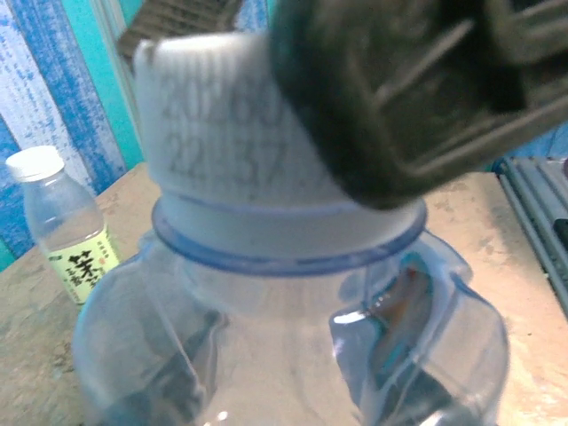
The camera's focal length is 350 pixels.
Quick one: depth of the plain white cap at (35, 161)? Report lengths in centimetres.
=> 29.1 cm from the camera.
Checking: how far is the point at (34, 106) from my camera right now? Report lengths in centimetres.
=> Maybe 54.6 cm.
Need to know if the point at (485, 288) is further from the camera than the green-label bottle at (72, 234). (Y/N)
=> Y
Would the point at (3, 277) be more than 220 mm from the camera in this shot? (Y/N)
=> Y
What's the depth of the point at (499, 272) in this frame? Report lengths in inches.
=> Estimated at 15.8 in.
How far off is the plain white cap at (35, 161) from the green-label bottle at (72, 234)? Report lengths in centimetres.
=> Around 7.2 cm.
